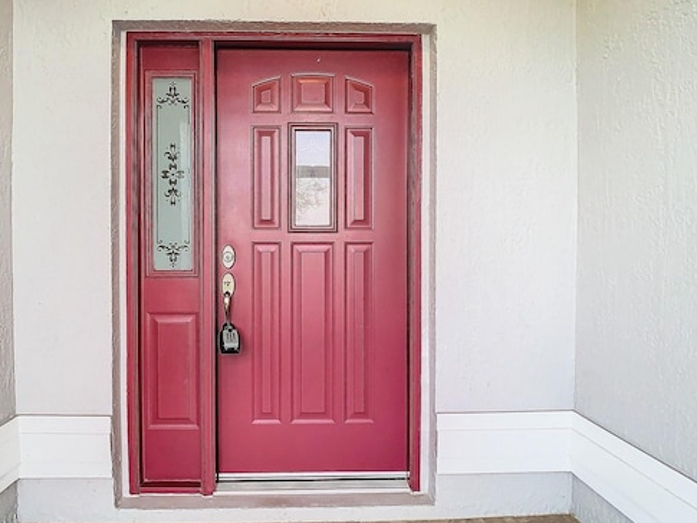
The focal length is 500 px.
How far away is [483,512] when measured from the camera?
2.05 m

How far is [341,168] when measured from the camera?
6.90 feet

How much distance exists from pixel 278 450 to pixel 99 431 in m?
0.72

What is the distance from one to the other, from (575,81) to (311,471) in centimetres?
191

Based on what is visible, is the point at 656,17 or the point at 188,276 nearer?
the point at 656,17

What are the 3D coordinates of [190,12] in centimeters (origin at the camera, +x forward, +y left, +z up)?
(187, 61, 95)

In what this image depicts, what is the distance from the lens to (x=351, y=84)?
2.11m

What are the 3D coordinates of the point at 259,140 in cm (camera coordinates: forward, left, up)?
(208, 38, 51)

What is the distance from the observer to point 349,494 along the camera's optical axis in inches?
80.1

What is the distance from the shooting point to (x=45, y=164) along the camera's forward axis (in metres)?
1.83

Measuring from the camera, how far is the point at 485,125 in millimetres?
2006

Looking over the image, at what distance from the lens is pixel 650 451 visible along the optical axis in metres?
1.69

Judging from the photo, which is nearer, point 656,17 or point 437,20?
point 656,17

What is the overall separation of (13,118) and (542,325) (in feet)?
7.19

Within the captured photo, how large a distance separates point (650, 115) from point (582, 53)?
48cm

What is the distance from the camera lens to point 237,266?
208cm

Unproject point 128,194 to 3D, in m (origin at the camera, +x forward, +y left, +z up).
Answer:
(1.94, 0.88, 0.27)

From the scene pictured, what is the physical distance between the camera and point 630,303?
1.76m

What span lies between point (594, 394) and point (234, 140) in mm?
1711

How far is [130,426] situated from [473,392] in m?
1.37
